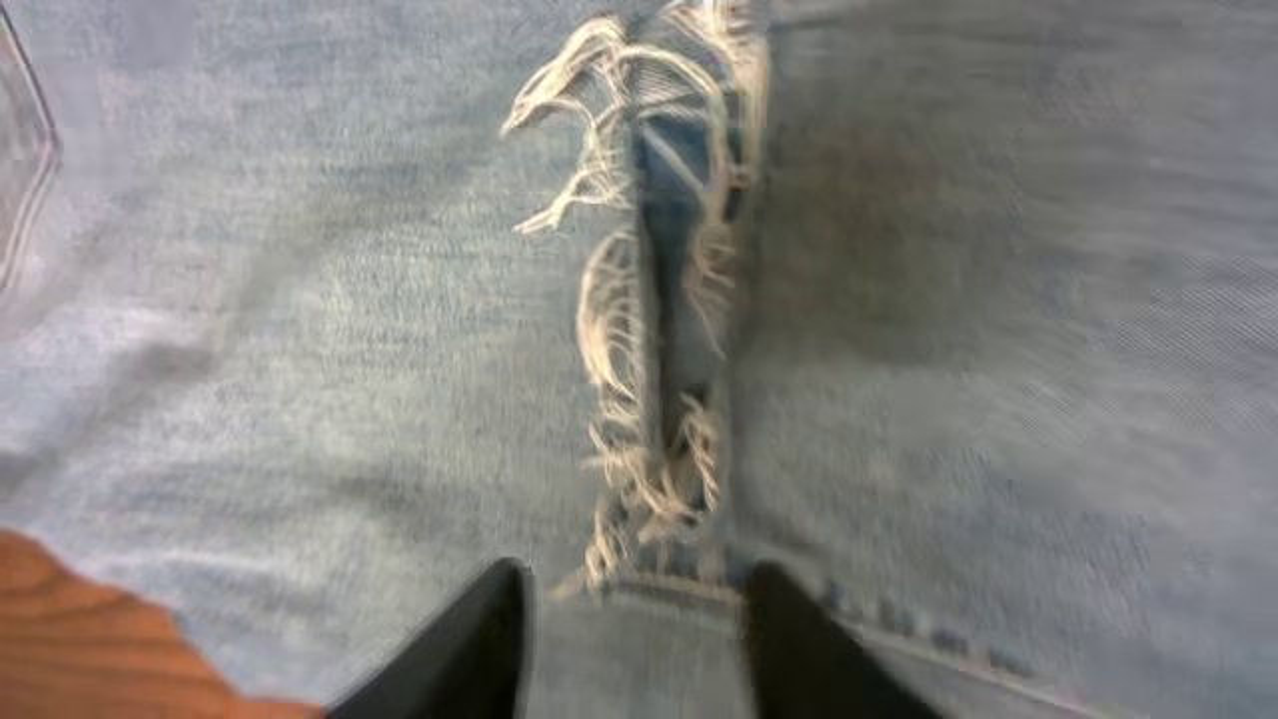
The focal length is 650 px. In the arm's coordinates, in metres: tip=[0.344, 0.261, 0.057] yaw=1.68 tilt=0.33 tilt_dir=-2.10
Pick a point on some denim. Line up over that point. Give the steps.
Denim: pixel (300, 402)
Spot straight below the gripper: (705, 441)
Error right in the image ≈ -0.120 m
Error up in the image ≈ -0.001 m
Image right, in the arm's axes = (cos(yaw), sin(yaw)) = (cos(1.68), sin(1.68)) = (-0.109, 0.994)
Image up, in the arm's axes = (-sin(yaw), cos(yaw)) = (-0.994, -0.109)
Move = error right · image right + error up · image up = -0.120 · (-0.109, 0.994) + (-0.001) · (-0.994, -0.109) = (0.014, -0.119) m
Goal = tip + move = (0.344, 0.261) + (0.014, -0.119) = (0.358, 0.142) m
Distance to move = √(0.014² + (-0.119)²) = 0.120 m
Already lined up (within 0.02 m)? 0.120 ≥ 0.02, so no
